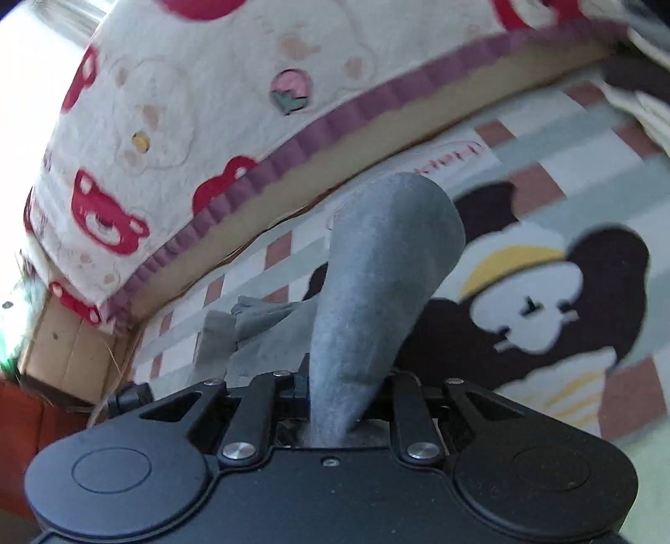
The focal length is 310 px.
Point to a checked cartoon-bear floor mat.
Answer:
[544, 293]

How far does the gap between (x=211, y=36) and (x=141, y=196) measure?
0.36 m

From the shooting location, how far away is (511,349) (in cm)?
26.2

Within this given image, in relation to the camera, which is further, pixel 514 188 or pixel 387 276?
pixel 514 188

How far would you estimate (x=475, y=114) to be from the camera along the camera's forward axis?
1.432ft

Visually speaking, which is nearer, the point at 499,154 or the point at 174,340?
the point at 499,154

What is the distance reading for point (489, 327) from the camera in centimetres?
28.6

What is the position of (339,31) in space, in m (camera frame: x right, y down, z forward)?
(0.013, -0.369, 0.333)

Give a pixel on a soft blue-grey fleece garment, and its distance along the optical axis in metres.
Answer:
[377,268], 0.096 metres

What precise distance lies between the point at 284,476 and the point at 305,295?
42.9 centimetres

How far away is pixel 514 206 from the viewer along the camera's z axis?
330mm

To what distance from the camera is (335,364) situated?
0.307 ft

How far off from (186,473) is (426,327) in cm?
31.3

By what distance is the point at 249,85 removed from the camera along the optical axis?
398mm

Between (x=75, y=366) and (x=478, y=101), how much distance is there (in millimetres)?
1295

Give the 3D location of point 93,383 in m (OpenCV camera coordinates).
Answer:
(-0.809, 0.317, 0.813)

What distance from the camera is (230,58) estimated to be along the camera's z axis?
35.8 cm

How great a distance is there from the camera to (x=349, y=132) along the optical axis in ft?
1.55

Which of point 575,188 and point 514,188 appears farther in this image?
point 514,188
